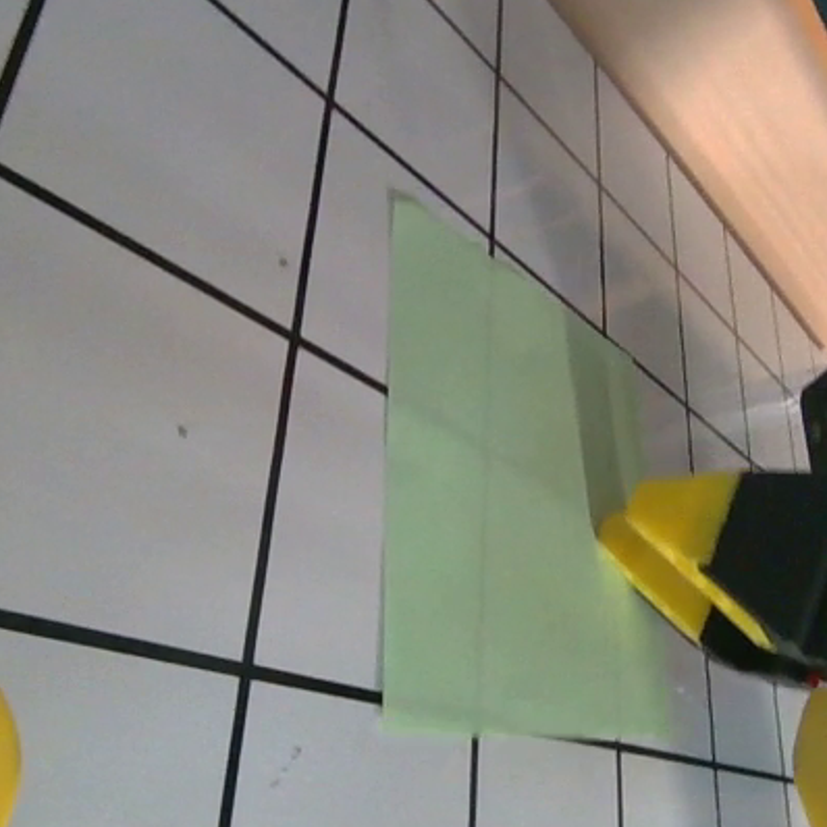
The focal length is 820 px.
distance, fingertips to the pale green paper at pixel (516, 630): 224 millimetres.
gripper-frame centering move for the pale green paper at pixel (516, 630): 45 millimetres right, 133 millimetres down.
